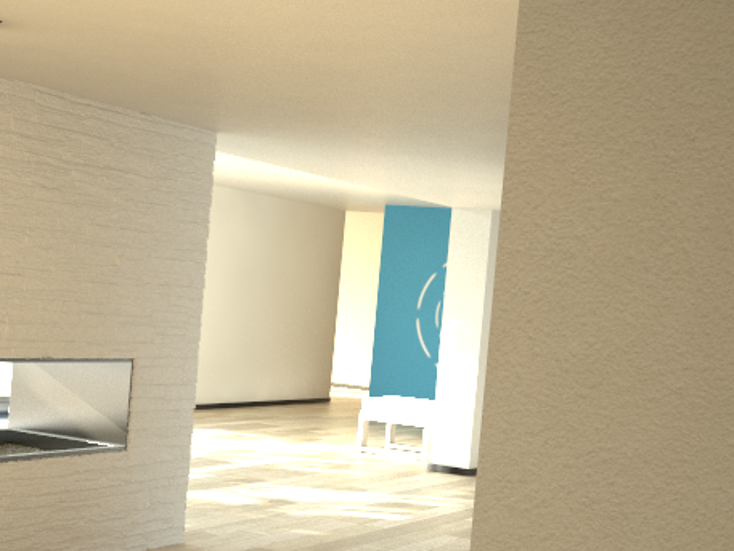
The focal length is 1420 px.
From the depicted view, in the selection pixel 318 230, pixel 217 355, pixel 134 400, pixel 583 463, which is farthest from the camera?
pixel 318 230

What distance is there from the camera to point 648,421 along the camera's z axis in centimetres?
206

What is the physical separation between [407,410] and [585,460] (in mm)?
9106

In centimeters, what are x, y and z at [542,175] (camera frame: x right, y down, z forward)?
(26, -15, 216)

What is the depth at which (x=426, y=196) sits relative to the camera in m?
9.70

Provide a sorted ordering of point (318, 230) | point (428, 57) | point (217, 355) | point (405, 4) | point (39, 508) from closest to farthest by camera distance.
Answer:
1. point (405, 4)
2. point (428, 57)
3. point (39, 508)
4. point (217, 355)
5. point (318, 230)

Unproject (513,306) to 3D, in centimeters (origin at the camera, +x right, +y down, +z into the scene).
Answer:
(22, 5, 217)

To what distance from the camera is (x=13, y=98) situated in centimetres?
548

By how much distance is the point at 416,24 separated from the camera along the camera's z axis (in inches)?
147

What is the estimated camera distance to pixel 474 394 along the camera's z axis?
34.0 ft

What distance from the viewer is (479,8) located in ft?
11.3

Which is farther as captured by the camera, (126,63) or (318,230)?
(318,230)

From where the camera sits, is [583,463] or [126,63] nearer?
[583,463]

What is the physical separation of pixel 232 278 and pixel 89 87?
8790mm

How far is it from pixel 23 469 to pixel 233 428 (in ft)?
22.2

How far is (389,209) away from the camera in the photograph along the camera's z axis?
14.6 meters

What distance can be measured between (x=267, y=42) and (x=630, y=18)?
7.21ft

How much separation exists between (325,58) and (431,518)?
4.36 m

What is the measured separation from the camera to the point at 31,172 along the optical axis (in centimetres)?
560

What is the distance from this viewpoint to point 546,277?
215 cm

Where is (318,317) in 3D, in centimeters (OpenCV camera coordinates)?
(-54, 47, 1591)

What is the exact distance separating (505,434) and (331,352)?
14105mm

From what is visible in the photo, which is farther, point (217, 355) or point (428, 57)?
point (217, 355)
